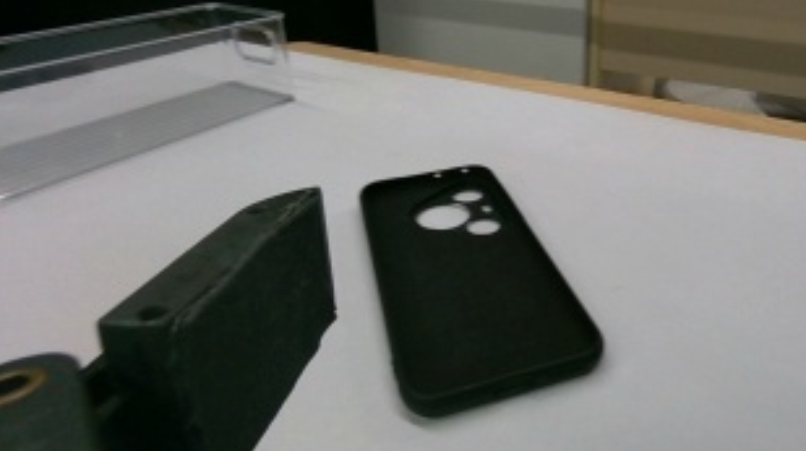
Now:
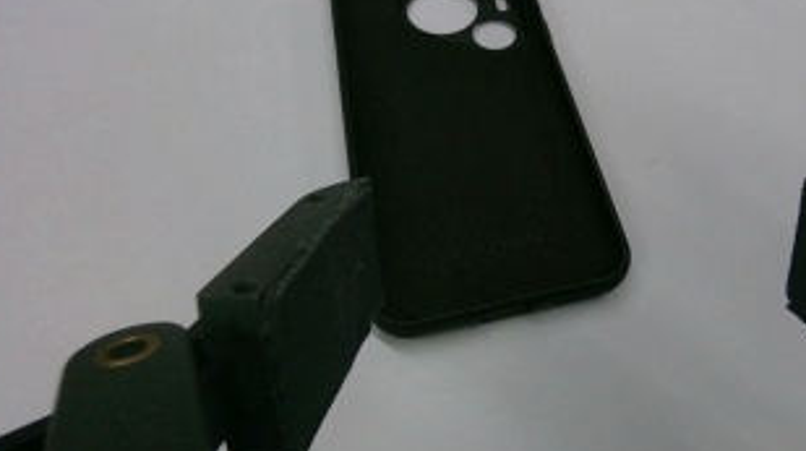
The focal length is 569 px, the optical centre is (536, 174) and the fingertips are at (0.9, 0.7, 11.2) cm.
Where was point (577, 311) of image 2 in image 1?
[571, 388]
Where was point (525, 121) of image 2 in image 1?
[513, 273]
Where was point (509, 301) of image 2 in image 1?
[513, 374]
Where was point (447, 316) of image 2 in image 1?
[464, 391]
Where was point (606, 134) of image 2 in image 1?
[577, 276]
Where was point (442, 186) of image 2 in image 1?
[452, 317]
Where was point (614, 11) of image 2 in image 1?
[572, 205]
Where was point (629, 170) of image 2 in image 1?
[599, 296]
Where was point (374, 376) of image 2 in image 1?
[404, 450]
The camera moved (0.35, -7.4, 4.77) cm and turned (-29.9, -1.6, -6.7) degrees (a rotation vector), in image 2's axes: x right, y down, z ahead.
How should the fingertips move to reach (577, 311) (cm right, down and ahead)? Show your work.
Same point in image 1: (571, 388)
Lens distortion: small
With the camera's turn undone = (571, 388) rotated by (29.9, 1.6, 6.7) degrees = (578, 85)
Disparity in y = 85 - 311 = -226 px
Pixels from centre = 85 - 174 = -89 px
Depth = (focal length * move down - pixels from centre * move ahead) / disparity = (569 * (-7.4) - (-89) * 4.77) / (-226) = (-4210.6 - (-424.53)) / (-226) = -3786.07 / (-226) = 16.8 cm
Right of the camera = (x - centre x) * depth / focal length = (577 - 536) * 16.8 / 569 = 1.2 cm
Down from the camera = (y - centre y) * depth / focal length = (311 - 174) * 16.8 / 569 = 4.0 cm
From the fingertips = (right, down, depth) - fingertips = (1.2, 4.0, 16.8) - (0.9, 0.7, 11.2) = (0.3, 3.3, 5.6) cm
Between the fingers? no
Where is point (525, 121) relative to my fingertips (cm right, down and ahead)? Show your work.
Same point in image 1: (513, 273)
Lens distortion: small
With the camera's turn undone = (513, 273) rotated by (29.9, 1.6, 6.7) degrees = (535, -35)
Disparity in y = -35 - 121 = -156 px
Pixels from centre = -35 - 174 = -209 px
Depth = (focal length * move down - pixels from centre * move ahead) / disparity = (569 * (-7.4) - (-209) * 4.77) / (-156) = (-4210.6 - (-996.93)) / (-156) = -3213.67 / (-156) = 20.6 cm
Right of the camera = (x - centre x) * depth / focal length = (525 - 536) * 20.6 / 569 = -0.4 cm
Down from the camera = (y - centre y) * depth / focal length = (121 - 174) * 20.6 / 569 = -1.9 cm
From the fingertips = (right, down, depth) - fingertips = (-0.4, -1.9, 20.6) - (0.9, 0.7, 11.2) = (-1.3, -2.6, 9.4) cm
Between the fingers? no
